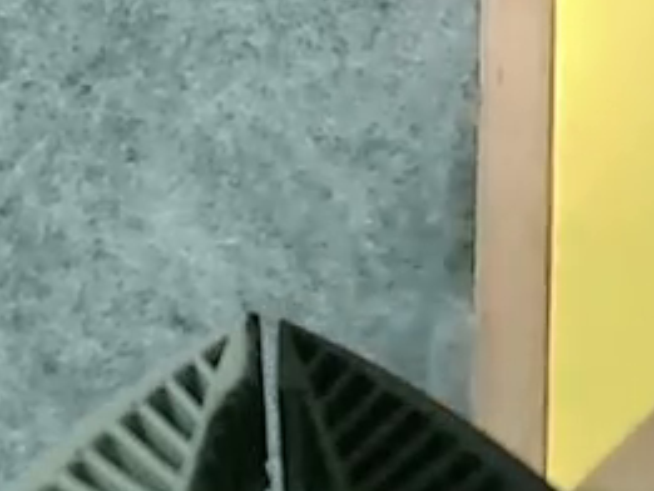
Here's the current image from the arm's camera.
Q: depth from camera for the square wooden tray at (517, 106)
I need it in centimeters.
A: The square wooden tray at (517, 106) sits about 16.9cm away.
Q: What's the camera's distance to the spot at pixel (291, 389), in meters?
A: The camera is 0.120m from the spot at pixel (291, 389).
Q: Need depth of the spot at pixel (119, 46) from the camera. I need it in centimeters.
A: Around 18.1cm.
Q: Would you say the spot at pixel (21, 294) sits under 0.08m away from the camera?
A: Nope.
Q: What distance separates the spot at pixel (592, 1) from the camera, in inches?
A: I'd say 6.6in.
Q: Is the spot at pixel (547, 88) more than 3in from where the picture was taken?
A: Yep.
